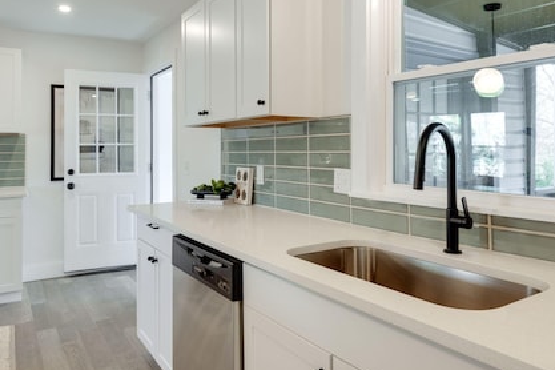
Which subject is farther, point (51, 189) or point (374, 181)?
point (51, 189)

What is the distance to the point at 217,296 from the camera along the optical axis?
64.6 inches

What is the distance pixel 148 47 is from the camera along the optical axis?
441 centimetres

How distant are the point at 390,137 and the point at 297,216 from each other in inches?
25.9

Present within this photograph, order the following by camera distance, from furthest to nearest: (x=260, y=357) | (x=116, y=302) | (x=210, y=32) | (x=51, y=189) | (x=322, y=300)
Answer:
1. (x=51, y=189)
2. (x=116, y=302)
3. (x=210, y=32)
4. (x=260, y=357)
5. (x=322, y=300)

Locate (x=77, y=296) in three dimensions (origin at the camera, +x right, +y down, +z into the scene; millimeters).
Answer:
(-1730, 955, 3678)

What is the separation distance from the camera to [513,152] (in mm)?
1494

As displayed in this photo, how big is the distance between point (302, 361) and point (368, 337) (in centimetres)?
30

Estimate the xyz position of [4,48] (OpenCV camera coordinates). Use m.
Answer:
(-2.34, -1.17, 3.50)

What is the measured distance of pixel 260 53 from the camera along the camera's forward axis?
2020 millimetres

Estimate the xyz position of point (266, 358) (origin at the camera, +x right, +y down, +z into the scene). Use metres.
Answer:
(-0.04, 0.57, 1.43)

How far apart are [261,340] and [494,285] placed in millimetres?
748

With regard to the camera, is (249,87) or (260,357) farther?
(249,87)

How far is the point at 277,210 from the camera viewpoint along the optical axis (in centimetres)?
242

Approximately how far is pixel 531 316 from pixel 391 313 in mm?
280

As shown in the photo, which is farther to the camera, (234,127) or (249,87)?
(234,127)

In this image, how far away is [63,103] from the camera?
413 centimetres

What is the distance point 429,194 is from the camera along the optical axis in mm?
1711

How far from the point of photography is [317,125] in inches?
85.4

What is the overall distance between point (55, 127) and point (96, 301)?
1.80m

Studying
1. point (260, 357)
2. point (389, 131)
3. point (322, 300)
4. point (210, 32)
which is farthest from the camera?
point (210, 32)

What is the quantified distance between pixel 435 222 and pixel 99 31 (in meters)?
3.74

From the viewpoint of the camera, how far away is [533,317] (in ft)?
2.96
